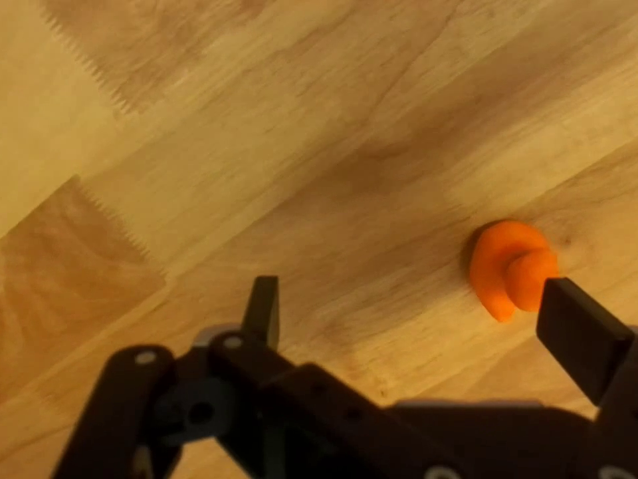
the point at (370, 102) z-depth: 239mm.
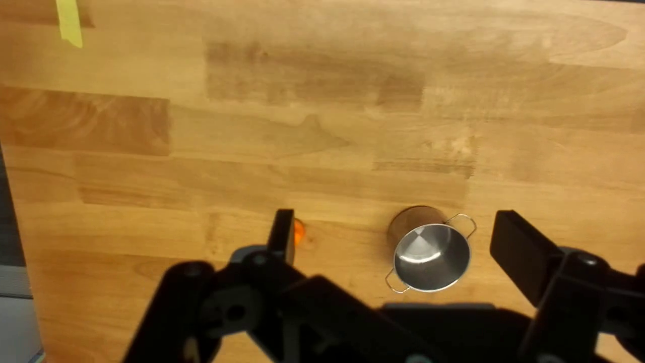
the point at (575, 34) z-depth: 432mm.
